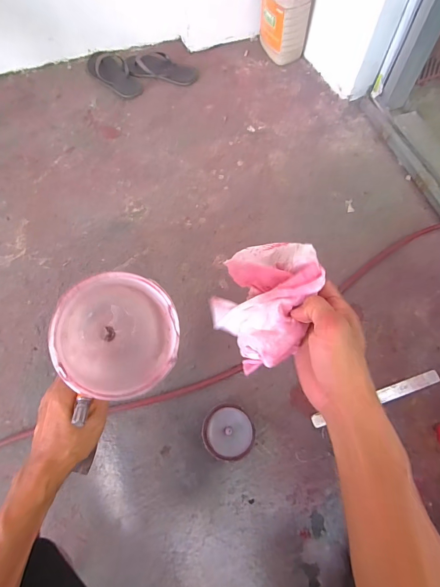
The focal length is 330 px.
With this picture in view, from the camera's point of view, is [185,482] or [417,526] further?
[185,482]

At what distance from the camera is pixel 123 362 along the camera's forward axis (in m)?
0.362

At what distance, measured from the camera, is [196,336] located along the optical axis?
2.597 ft

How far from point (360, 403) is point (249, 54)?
131.5 centimetres

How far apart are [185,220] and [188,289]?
0.689 ft

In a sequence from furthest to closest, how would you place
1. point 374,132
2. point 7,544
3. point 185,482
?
point 374,132 → point 185,482 → point 7,544

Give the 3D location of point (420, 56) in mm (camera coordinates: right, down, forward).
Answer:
(543, -645, 909)

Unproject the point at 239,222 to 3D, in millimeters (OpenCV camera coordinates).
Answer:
(53, -194, 908)

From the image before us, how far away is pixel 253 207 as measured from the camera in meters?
0.929

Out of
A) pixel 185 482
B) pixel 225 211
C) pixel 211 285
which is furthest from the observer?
pixel 225 211

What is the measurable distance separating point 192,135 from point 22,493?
99.4 centimetres

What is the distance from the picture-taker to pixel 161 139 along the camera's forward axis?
102.8 centimetres

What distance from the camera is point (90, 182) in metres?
0.984

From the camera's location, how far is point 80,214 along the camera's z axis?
3.063 feet

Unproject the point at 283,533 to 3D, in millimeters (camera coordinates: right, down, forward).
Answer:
(116, 444, 652)

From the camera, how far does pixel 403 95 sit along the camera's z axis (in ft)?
3.315

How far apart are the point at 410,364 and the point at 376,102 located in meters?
0.800

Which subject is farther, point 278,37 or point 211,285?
point 278,37

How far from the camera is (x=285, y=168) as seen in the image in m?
0.977

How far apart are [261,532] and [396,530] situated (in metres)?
0.454

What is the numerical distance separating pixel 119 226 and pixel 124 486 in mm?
626

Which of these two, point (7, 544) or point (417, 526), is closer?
point (417, 526)

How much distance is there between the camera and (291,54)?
1.140 metres
